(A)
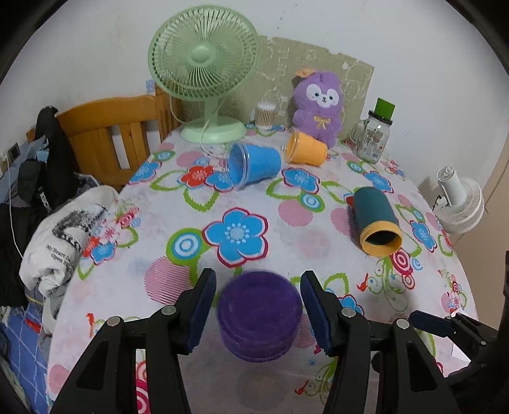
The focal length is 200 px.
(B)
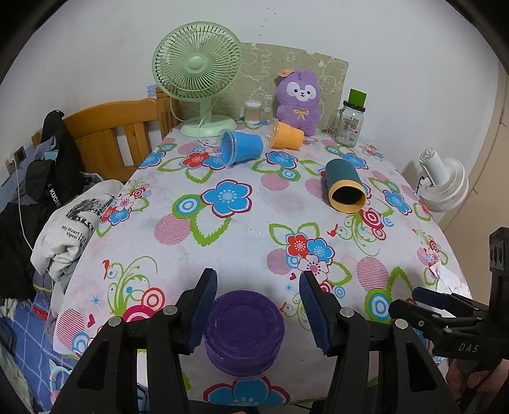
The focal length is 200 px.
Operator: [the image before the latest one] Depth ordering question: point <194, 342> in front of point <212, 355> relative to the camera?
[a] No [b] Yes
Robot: [b]
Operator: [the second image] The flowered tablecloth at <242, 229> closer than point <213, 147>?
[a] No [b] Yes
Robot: [b]
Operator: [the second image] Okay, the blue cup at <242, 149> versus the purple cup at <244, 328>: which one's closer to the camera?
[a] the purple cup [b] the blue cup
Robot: [a]
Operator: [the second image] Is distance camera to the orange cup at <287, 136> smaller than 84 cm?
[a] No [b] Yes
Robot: [b]
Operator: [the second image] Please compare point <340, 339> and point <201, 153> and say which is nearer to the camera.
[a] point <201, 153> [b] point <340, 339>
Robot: [b]
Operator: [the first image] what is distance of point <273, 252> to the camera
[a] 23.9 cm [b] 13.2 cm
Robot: [a]
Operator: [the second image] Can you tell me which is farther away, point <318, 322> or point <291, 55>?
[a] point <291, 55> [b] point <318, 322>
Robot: [a]
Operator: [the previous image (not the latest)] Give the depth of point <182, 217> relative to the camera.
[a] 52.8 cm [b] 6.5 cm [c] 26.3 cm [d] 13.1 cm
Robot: [c]
